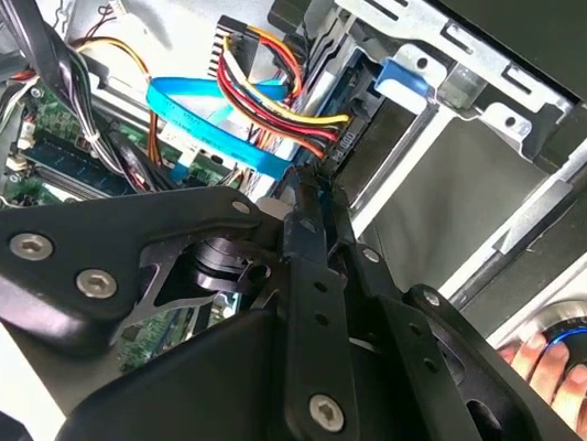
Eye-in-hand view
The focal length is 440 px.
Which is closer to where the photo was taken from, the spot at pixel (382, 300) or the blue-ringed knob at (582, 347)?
That would be the spot at pixel (382, 300).

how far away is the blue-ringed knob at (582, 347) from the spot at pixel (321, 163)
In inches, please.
Roughly 12.8 in.

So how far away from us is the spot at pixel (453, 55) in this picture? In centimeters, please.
I'd say 12.4 cm.

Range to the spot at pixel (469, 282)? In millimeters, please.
It's about 164 mm away.

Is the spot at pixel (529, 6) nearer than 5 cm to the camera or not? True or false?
false

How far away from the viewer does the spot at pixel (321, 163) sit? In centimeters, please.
Its depth is about 15.8 cm.

